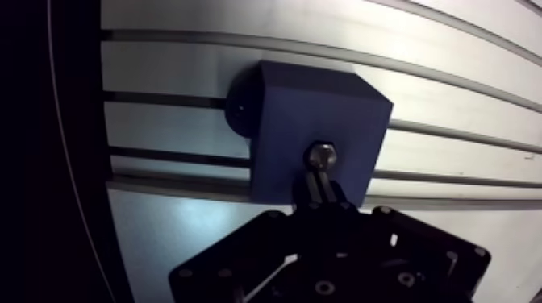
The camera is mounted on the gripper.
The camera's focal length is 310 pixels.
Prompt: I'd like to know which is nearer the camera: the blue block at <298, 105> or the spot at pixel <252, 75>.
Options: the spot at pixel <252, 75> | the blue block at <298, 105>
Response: the blue block at <298, 105>

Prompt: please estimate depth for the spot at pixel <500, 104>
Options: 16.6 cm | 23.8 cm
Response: 23.8 cm

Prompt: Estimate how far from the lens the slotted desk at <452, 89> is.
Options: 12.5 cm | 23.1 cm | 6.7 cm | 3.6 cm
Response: 23.1 cm

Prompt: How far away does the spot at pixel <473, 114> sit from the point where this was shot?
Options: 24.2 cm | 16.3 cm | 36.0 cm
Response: 24.2 cm

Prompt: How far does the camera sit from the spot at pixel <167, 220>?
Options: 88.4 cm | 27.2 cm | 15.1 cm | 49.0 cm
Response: 27.2 cm

